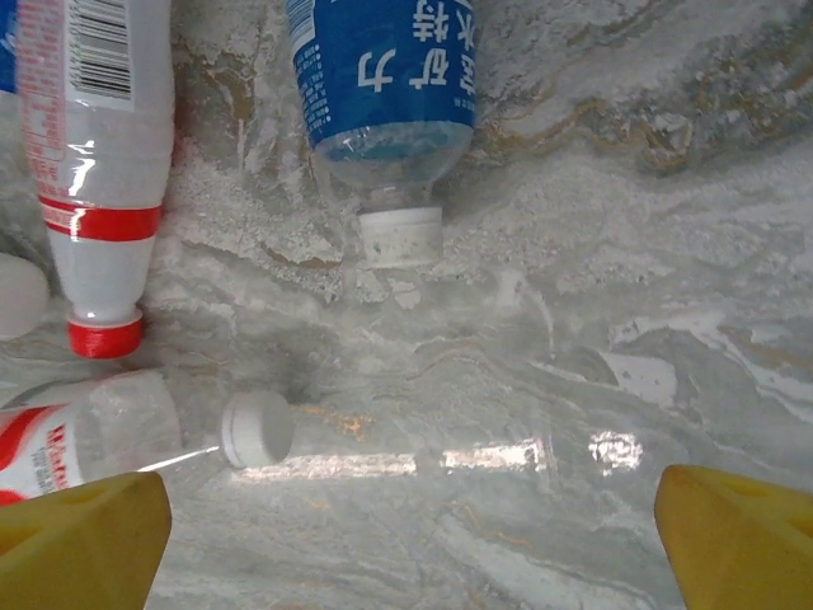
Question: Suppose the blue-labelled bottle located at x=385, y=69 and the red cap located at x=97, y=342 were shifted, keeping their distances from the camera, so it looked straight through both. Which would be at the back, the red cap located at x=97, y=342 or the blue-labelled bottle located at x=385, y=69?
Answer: The red cap

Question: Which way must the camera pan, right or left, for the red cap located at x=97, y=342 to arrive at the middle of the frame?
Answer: Left

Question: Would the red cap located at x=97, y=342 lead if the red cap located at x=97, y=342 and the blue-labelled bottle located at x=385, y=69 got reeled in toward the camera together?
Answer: No

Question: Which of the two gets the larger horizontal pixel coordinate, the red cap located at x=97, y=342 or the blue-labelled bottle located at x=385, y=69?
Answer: The blue-labelled bottle

